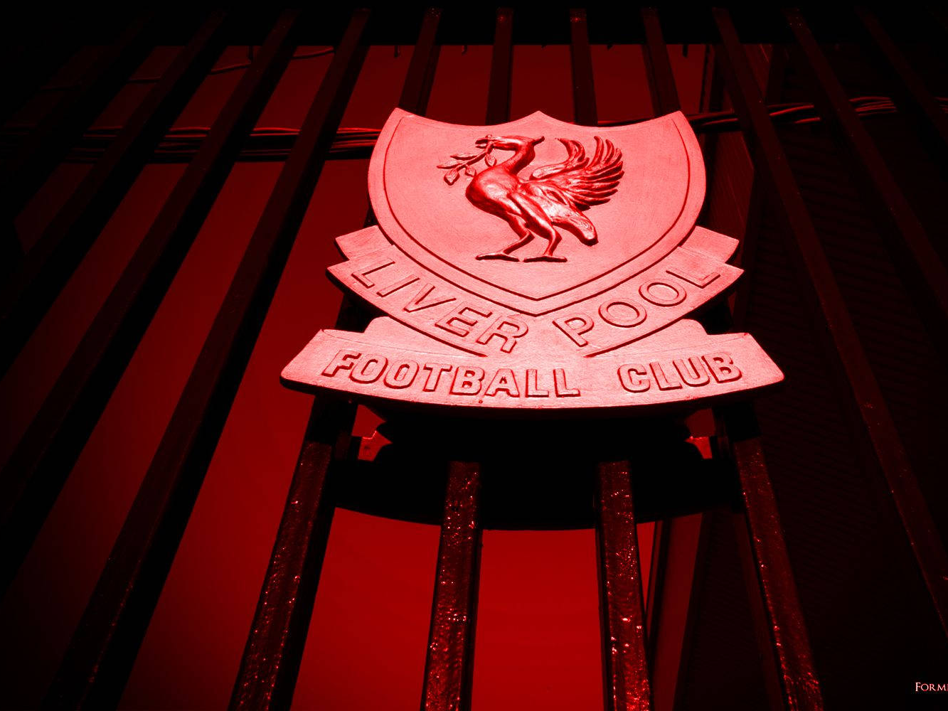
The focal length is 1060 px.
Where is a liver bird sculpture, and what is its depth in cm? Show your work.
Position in the image: (539, 190)
Edge pixels: (444, 179), (614, 193)
Size in the image = sqrt((614 - 444)^2 + (193 - 179)^2) = 171 px
Actual size ≈ 20.5 cm
Depth = focal length * actual size / size in the image = 1060 * 20.5 / 171 = 127.1 cm
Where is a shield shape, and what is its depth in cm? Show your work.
Position in the image: (546, 185)
Edge pixels: (373, 200), (700, 202)
Size in the image = sqrt((700 - 373)^2 + (202 - 200)^2) = 327 px
Actual size ≈ 38.9 cm
Depth = focal length * actual size / size in the image = 1060 * 38.9 / 327 = 126.1 cm
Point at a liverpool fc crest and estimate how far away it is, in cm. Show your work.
Position in the image: (535, 273)
Edge pixels: (333, 273), (739, 270)
Size in the image = sqrt((739 - 333)^2 + (273 - 270)^2) = 406 px
Actual size ≈ 43.9 cm
Depth = focal length * actual size / size in the image = 1060 * 43.9 / 406 = 114.6 cm
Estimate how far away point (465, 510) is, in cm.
95.0
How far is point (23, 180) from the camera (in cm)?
126.3
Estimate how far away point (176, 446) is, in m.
0.97
